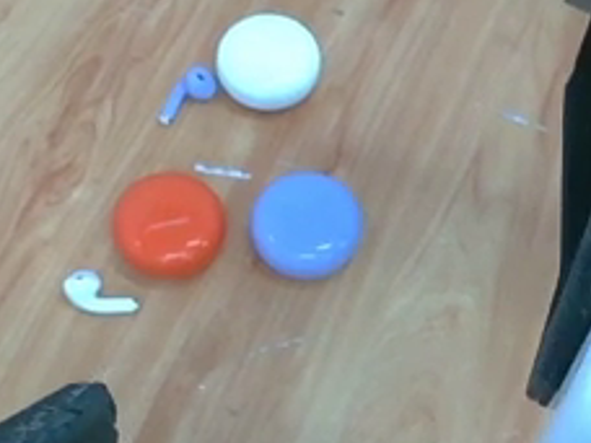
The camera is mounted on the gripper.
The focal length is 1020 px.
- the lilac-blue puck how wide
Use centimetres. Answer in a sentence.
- The physical width of the lilac-blue puck comes out to 4.8 cm.
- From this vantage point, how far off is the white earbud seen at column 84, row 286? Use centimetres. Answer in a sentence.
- The distance between the lens and the white earbud seen at column 84, row 286 is 43.8 cm.
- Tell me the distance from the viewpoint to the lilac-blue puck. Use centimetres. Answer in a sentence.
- The distance from the camera to the lilac-blue puck is 44.5 cm.
